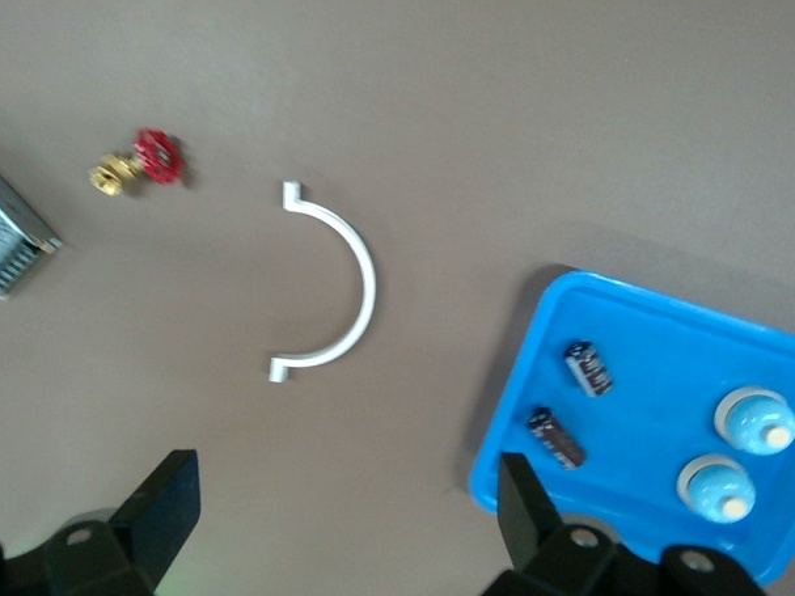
For a narrow frame that holds only half the photo, right or left, which half should go in so the capacitors is excluded?

left

Right or left: which direction should I push the capacitors to close its gap with the photo's centre line?

left

After flipping this image so top swaps with bottom, is the tray at (x=650, y=398) on the left or right?

right

Starting from the middle of the photo, should the arm slide left or right to avoid the tray at (x=650, y=398)?

left

